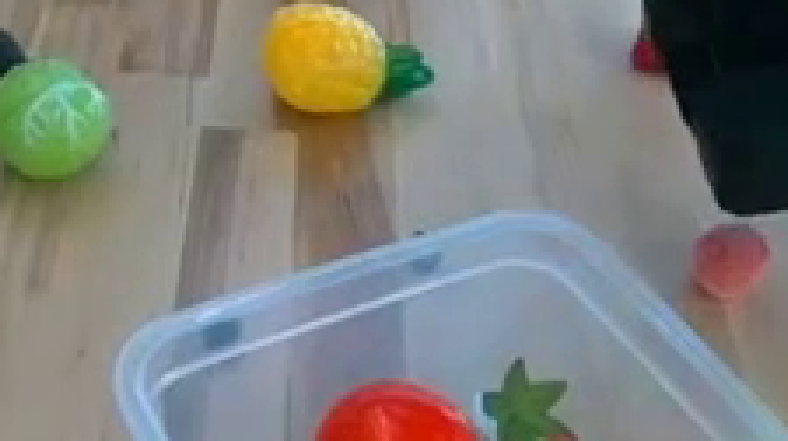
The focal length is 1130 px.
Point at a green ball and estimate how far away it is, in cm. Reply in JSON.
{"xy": [47, 117], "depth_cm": 45.8}
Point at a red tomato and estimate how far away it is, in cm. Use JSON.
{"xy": [397, 432], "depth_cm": 35.2}
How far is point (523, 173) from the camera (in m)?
0.526
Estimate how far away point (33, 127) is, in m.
0.456
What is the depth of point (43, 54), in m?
0.551
